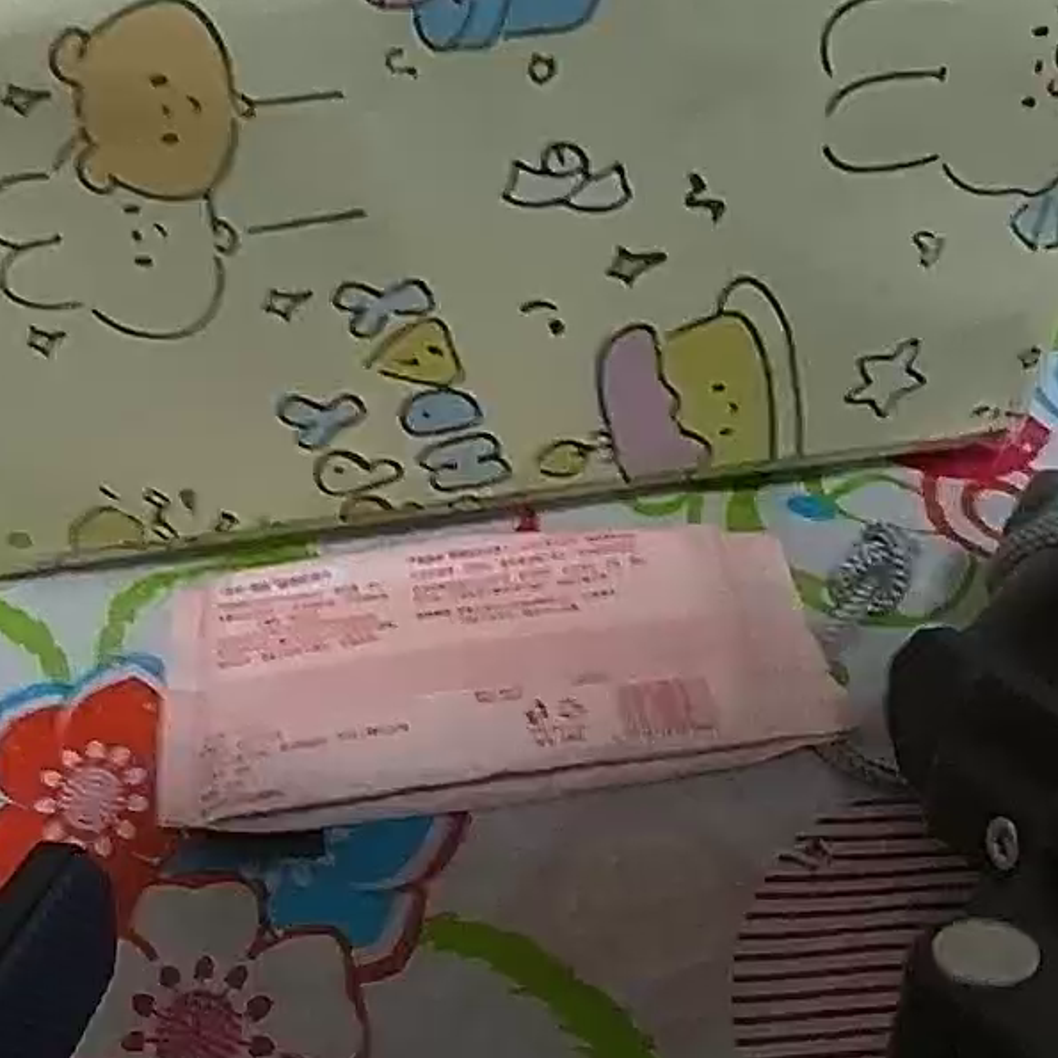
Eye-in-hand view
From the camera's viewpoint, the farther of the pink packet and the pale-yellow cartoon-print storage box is the pink packet.
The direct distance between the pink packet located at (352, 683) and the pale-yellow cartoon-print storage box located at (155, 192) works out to 7 cm.
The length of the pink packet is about 9 cm.
